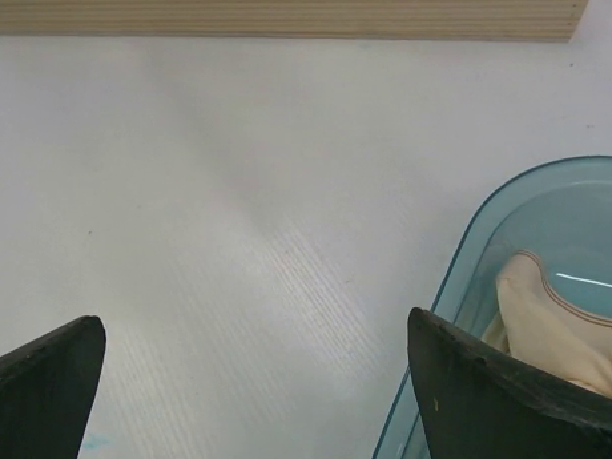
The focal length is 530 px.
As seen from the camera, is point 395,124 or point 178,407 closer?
point 178,407

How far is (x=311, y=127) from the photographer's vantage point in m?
0.435

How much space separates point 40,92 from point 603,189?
1.536ft

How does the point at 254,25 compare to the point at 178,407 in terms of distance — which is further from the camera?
the point at 254,25

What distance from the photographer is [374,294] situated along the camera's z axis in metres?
0.367

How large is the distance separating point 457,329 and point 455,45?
38.5 centimetres

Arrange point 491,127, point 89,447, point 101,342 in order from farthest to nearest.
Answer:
point 491,127
point 89,447
point 101,342

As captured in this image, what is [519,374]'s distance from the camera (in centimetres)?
9.6

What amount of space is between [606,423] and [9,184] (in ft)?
1.585

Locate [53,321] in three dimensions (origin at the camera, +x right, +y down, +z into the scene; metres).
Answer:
(-0.192, 0.070, 0.384)

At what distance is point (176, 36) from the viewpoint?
49.6 centimetres

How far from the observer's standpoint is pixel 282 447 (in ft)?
1.079

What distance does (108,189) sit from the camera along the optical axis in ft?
1.411

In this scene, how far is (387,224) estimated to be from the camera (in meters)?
0.390

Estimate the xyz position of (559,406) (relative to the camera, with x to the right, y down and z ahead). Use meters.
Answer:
(0.038, 0.027, 0.080)

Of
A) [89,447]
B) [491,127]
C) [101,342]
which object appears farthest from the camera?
[491,127]

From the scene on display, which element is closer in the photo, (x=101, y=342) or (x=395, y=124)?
(x=101, y=342)

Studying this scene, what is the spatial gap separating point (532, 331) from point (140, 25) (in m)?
0.422

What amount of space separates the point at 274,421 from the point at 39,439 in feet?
0.819

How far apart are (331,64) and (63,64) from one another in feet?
0.851

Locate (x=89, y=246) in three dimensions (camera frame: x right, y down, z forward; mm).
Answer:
(-172, 14, 409)

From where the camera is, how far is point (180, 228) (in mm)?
407

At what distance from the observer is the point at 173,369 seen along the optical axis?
35.9 cm
